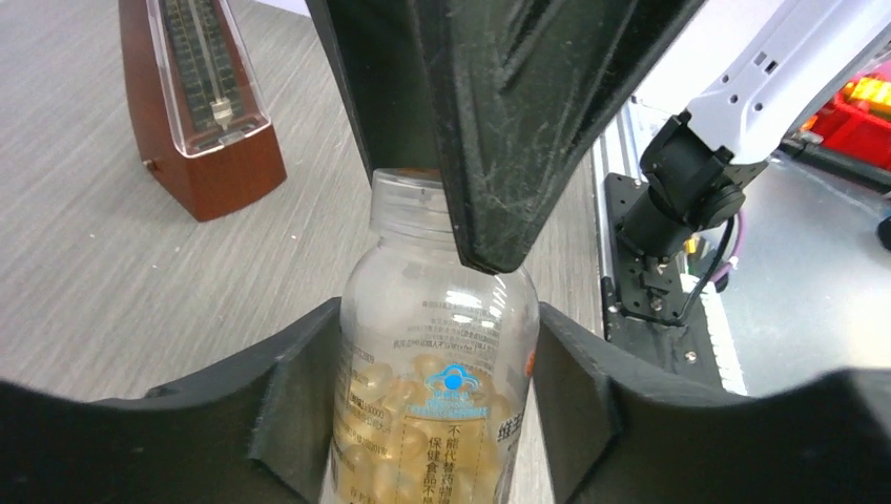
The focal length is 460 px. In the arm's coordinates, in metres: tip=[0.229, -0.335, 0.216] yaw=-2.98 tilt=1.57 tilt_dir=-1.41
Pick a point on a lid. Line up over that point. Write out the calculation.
Lid: pixel (410, 209)
Where the gripper would land: (435, 308)
Error right in the image ≈ -0.015 m
Error up in the image ≈ -0.013 m (measured in the arm's xy plane; from this camera angle, the point appears above the landing spot)
Image right, in the arm's axes = (cos(yaw), sin(yaw)) = (cos(-2.98), sin(-2.98)) = (-0.987, -0.161)
Image up, in the arm's axes = (-sin(yaw), cos(yaw)) = (0.161, -0.987)
Move = error right · image right + error up · image up = -0.015 · (-0.987, -0.161) + (-0.013) · (0.161, -0.987) = (0.013, 0.015) m
Target = tip + move = (0.229, -0.335) + (0.013, 0.015) = (0.242, -0.320) m
Length of the move = √(0.013² + 0.015²) = 0.01985 m
Lined up before the move (within 0.02 m)? 0.01985 < 0.02, so yes
